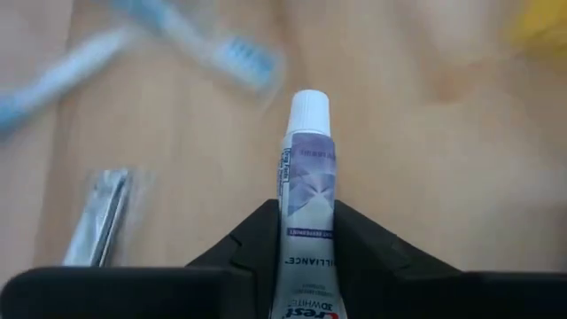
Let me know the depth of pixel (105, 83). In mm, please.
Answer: ~167 millimetres
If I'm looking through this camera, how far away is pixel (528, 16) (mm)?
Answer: ~175 millimetres
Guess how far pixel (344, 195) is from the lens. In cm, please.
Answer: ~14.6 centimetres
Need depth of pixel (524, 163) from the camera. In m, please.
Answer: ~0.156 metres
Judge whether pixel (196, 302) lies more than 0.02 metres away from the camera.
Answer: Yes
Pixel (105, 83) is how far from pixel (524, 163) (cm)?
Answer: ~24.0 centimetres
